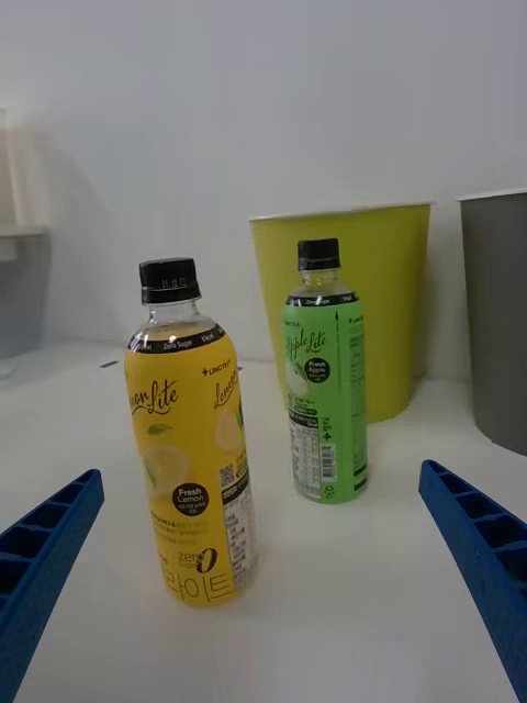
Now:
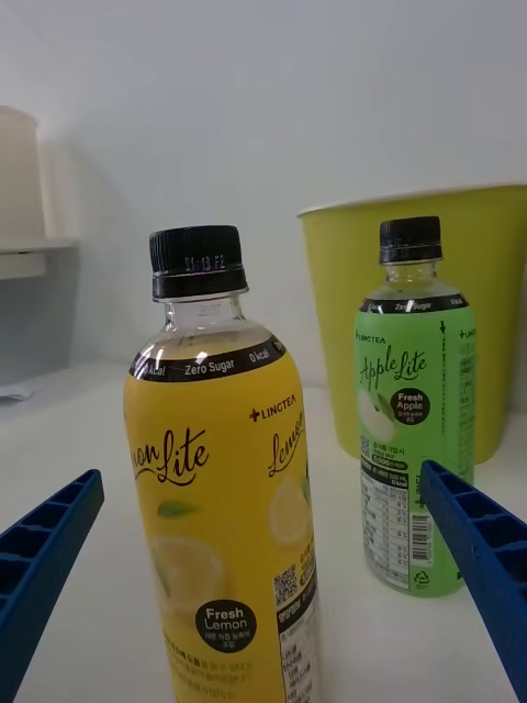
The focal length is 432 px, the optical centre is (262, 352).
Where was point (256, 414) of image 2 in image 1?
[205, 371]
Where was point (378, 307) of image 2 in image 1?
[297, 301]
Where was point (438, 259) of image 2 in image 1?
[338, 268]
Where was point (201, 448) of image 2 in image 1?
[174, 391]
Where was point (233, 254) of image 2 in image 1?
[190, 277]
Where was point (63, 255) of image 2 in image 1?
[34, 241]
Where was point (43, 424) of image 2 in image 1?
[28, 398]
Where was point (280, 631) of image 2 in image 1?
[224, 503]
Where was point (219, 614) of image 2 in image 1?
[186, 492]
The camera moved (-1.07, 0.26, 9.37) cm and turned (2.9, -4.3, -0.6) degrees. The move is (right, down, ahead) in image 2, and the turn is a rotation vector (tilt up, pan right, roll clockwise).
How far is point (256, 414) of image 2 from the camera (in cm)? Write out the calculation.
Same point in image 1: (205, 371)
Lens distortion: small
Corrected for the turn = (205, 371) rotated by (-2.9, 4.3, 0.6) degrees = (237, 392)
Disparity in y = 392 - 414 = -22 px
Pixels from centre = 392 - 352 = 40 px
Depth = (focal length * move down - pixels from centre * move ahead) / disparity = (432 * 0.26 - 40 * 9.37) / (-22) = (112.32 - 374.8) / (-22) = -262.48 / (-22) = 11.9 cm
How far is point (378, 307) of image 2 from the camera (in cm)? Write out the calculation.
Same point in image 1: (297, 301)
Lens distortion: small
Corrected for the turn = (297, 301) rotated by (-2.9, 4.3, 0.6) degrees = (330, 323)
Disparity in x = 330 - 378 = -48 px
Pixels from centre = 330 - 262 = 68 px
Depth = (focal length * move right - pixels from centre * move ahead) / disparity = (432 * (-1.07) - 68 * 9.37) / (-48) = (-462.24 - 637.16) / (-48) = -1099.4 / (-48) = 22.9 cm
